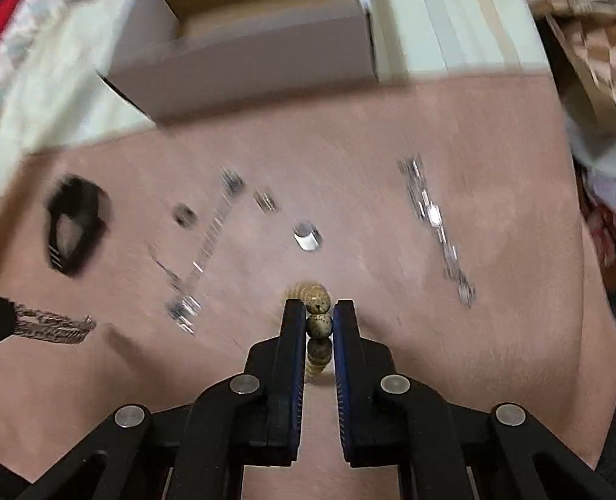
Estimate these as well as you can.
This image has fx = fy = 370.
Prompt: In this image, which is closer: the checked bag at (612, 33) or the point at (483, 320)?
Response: the point at (483, 320)

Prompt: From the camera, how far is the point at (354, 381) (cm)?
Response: approximately 8.9 cm

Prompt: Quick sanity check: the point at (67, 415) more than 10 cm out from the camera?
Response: yes

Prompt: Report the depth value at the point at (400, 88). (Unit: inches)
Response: approximately 8.9 in

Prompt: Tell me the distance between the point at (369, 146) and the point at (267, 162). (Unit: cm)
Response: approximately 6.6 cm

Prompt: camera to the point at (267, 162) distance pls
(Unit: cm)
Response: approximately 23.6 cm

